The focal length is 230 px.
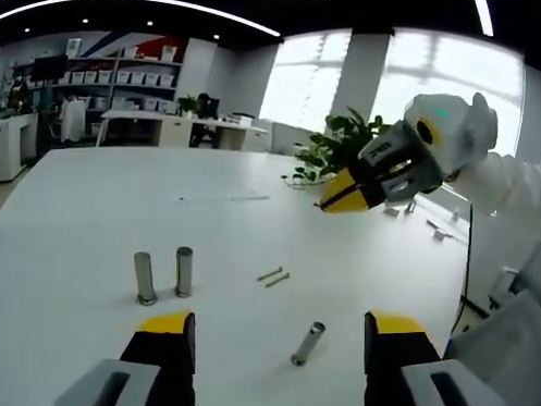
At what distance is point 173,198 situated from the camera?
1.678ft

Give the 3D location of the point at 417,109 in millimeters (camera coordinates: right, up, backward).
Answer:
(123, 81, -154)

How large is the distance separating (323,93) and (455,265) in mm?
3262

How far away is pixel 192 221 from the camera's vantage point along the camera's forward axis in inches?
17.24

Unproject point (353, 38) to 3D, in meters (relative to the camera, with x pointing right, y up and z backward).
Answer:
(1.159, 2.377, -2.536)

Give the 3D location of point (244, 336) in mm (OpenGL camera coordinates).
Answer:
(-30, -150, -228)

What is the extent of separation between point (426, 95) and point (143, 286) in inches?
13.25

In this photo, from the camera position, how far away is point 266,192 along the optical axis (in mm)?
707

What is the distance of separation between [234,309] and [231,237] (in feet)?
0.565

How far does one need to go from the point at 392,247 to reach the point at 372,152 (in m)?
0.432

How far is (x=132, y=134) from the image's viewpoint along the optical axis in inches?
138.07

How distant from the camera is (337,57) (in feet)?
9.595

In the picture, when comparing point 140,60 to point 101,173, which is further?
point 140,60

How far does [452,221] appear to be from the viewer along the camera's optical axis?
1.147m

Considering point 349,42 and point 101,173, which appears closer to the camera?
point 101,173

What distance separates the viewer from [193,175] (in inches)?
27.25

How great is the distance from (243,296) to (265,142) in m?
3.373

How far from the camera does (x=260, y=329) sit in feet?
0.798

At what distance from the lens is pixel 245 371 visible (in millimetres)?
185

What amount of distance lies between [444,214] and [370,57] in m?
2.291

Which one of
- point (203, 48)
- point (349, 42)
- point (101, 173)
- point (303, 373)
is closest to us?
point (303, 373)

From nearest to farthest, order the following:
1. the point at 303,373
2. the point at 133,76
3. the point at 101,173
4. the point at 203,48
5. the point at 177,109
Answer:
the point at 303,373, the point at 101,173, the point at 177,109, the point at 133,76, the point at 203,48

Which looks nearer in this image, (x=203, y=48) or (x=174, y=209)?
(x=174, y=209)
